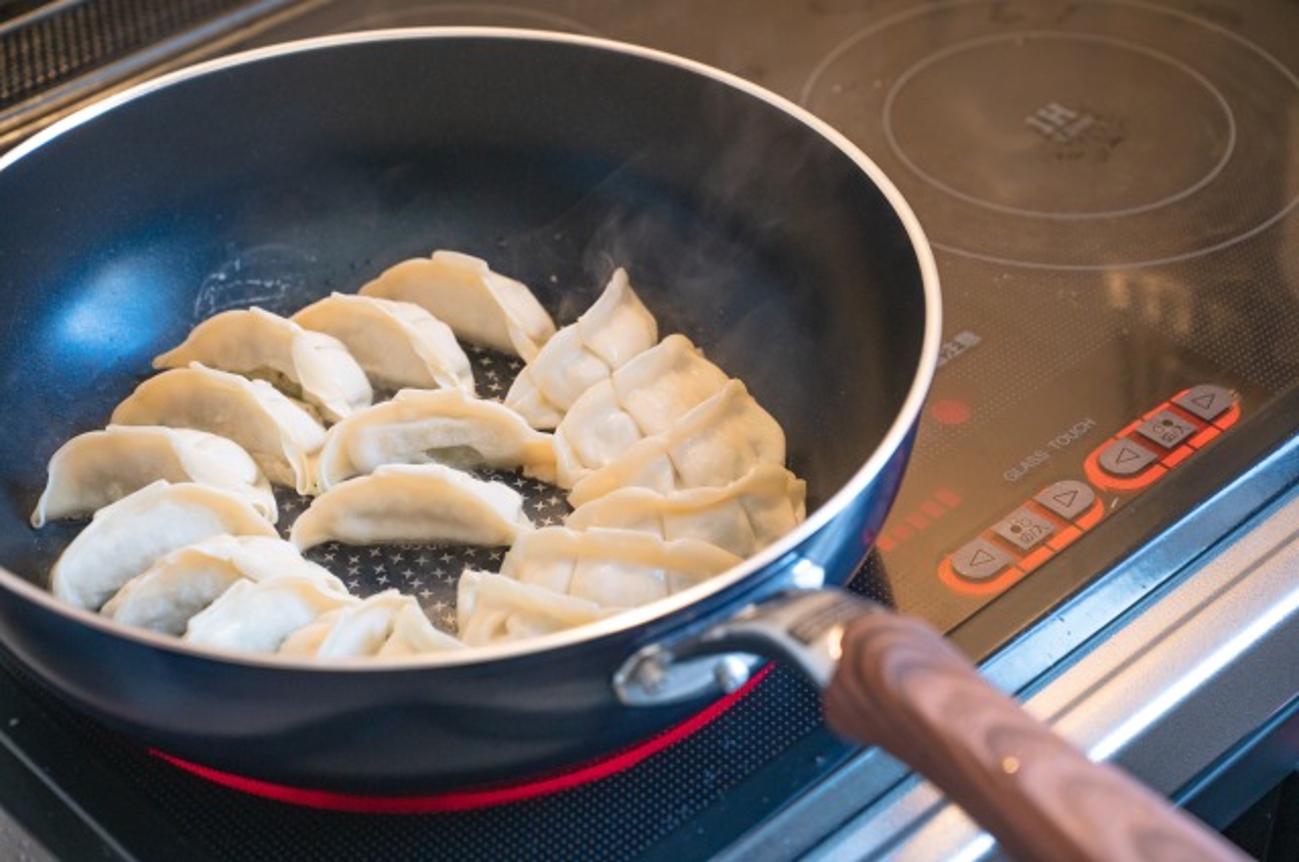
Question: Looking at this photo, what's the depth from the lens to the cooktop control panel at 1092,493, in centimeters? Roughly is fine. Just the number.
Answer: 72

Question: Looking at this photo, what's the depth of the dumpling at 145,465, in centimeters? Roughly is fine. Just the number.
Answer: 74

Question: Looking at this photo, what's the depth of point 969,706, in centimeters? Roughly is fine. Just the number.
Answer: 54

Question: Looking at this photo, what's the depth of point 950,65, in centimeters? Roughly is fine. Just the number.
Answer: 92

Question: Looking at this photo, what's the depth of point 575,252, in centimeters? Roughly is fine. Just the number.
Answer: 83

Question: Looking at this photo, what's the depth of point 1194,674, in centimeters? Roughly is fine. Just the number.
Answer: 68

